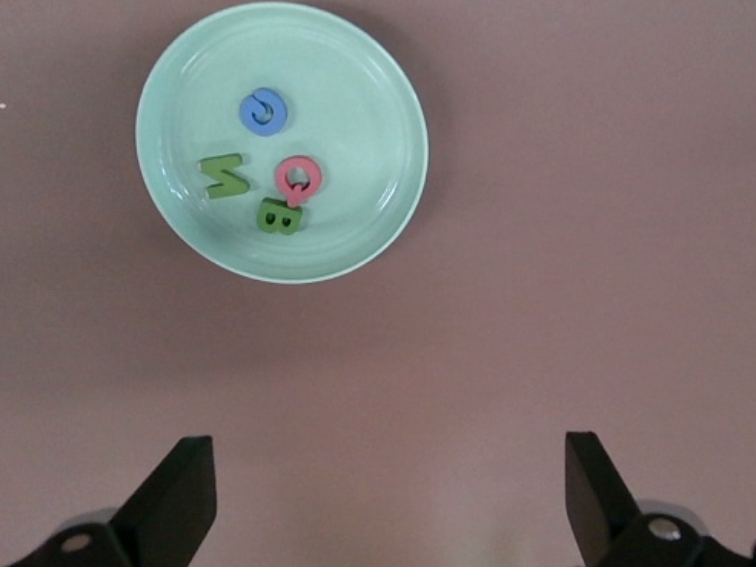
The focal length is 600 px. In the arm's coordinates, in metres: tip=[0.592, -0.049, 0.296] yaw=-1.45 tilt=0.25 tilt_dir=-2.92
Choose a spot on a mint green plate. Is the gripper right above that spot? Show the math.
Mint green plate: at (355, 112)
Where the gripper would land: (398, 165)
Error right in the image ≈ -0.030 m
Error up in the image ≈ 0.038 m
Image right, in the arm's axes = (cos(yaw), sin(yaw)) = (cos(-1.45), sin(-1.45)) = (0.121, -0.993)
Image up, in the arm's axes = (-sin(yaw), cos(yaw)) = (0.993, 0.121)
Move = error right × image right + error up × image up = -0.030 × (0.121, -0.993) + 0.038 × (0.993, 0.121) = (0.034, 0.034) m
Target = tip + move = (0.592, -0.049) + (0.034, 0.034) = (0.626, -0.015) m
Length of the move = √(0.034² + 0.034²) = 0.048 m
Lined up (within 0.02 m)? 0.048 ≥ 0.02, so no
